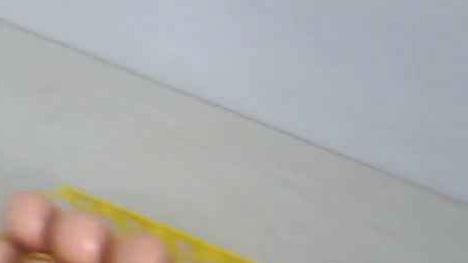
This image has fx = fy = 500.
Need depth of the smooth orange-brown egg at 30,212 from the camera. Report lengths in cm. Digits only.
35.8

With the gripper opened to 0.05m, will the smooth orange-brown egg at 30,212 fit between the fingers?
yes

